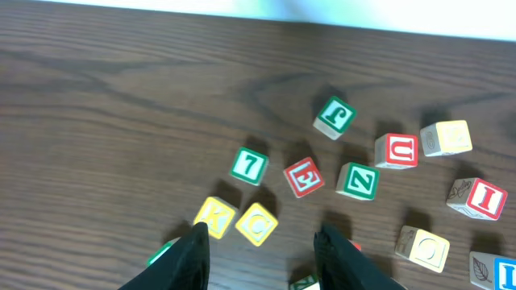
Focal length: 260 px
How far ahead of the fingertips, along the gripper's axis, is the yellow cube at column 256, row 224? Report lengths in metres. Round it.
Approximately 0.12 metres.
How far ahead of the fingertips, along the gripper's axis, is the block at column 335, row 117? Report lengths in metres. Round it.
Approximately 0.18 metres.
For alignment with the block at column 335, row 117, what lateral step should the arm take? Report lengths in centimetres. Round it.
Right 8 centimetres.
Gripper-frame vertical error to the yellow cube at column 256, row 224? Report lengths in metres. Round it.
Down 0.10 metres.
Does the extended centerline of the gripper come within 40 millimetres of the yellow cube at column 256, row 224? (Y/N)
N.
